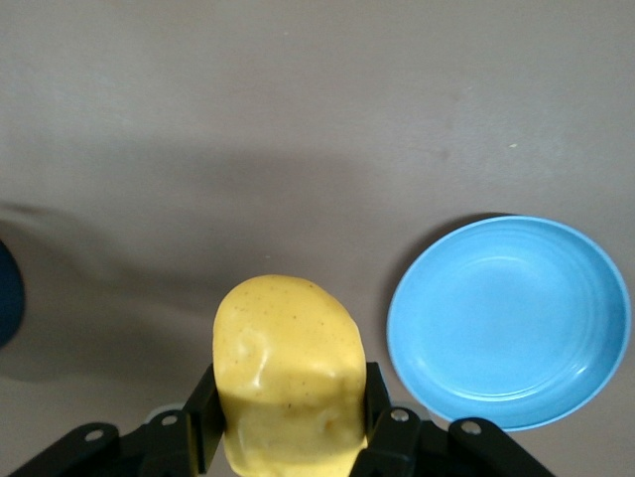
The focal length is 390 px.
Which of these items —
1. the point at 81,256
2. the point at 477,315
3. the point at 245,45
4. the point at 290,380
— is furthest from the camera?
the point at 81,256

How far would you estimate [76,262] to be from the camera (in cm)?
37.1

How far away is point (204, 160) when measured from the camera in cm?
33.8

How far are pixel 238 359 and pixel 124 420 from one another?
0.361m

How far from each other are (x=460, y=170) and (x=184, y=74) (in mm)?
248

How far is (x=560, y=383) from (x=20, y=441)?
56.1cm

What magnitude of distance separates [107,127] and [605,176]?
42.7cm

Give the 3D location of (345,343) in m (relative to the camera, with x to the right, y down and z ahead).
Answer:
(0.009, 0.037, 0.139)

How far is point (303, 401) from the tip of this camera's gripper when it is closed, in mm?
36

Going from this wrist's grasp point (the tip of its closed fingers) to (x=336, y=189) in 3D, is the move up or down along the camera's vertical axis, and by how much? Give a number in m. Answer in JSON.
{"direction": "up", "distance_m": 0.104}

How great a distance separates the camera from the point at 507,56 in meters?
0.299

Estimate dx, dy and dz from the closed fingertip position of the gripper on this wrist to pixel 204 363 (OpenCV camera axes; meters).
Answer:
(-0.104, 0.063, 0.218)

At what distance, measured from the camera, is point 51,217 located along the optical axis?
363 mm

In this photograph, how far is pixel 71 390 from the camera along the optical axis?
0.403 metres

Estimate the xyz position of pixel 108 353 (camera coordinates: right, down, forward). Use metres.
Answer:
(-0.216, 0.116, 0.389)

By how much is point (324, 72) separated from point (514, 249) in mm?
218

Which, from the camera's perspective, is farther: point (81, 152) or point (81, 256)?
point (81, 256)

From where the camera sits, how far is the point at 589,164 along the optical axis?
0.311 meters

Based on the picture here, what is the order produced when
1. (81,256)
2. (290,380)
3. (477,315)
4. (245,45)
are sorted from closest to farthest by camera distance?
(290,380)
(245,45)
(477,315)
(81,256)

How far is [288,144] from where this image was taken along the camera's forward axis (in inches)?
12.96

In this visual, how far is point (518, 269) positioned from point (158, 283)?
1.079ft

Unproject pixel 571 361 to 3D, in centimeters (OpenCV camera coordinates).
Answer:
(22.2, 10.7, 33.6)

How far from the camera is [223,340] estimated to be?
136 mm

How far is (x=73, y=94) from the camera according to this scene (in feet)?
1.103

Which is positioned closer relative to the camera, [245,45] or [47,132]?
[245,45]

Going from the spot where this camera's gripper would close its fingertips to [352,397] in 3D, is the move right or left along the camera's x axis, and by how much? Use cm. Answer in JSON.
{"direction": "right", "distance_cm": 2.2}
